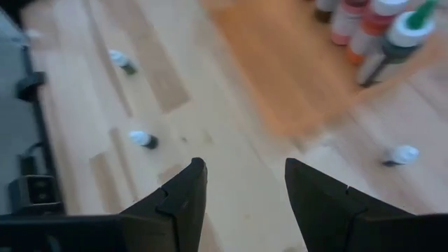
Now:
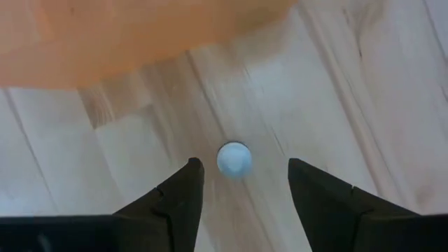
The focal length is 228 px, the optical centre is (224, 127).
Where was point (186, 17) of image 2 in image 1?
[341, 91]
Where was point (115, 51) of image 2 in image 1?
[306, 113]
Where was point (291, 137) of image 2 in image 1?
[422, 145]
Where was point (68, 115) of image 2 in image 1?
[285, 149]
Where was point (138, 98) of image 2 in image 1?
[324, 135]
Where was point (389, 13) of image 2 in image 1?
out of view
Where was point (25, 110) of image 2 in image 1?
[261, 149]
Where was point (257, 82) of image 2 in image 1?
[390, 118]
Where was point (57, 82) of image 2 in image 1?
[277, 133]
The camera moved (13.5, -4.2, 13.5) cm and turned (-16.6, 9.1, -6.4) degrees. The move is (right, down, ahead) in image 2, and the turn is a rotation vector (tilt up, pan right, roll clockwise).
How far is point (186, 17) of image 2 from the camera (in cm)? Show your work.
Same point in image 1: (341, 91)
Lens distortion: small
Without the rotation = (341, 91) rotated by (16.6, -9.1, 6.4) degrees = (313, 35)
Parallax in x = 313 - 186 = 127 px
Pixels from centre = 313 - 224 = 89 px
Depth = (focal length * move right - pixels from centre * move ahead) / parallax = (228 * 13.5 - 89 * 13.5) / 127 = (3078 - 1201.5) / 127 = 1876.5 / 127 = 14.8 cm
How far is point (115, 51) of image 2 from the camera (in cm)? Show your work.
Same point in image 1: (306, 113)
Lens distortion: small
Without the rotation = (306, 113) rotated by (16.6, -9.1, 6.4) degrees = (275, 53)
Parallax in x = 275 - 115 = 160 px
Pixels from centre = 275 - 224 = 51 px
Depth = (focal length * move right - pixels from centre * move ahead) / parallax = (228 * 13.5 - 51 * 13.5) / 160 = (3078 - 688.5) / 160 = 2389.5 / 160 = 14.9 cm
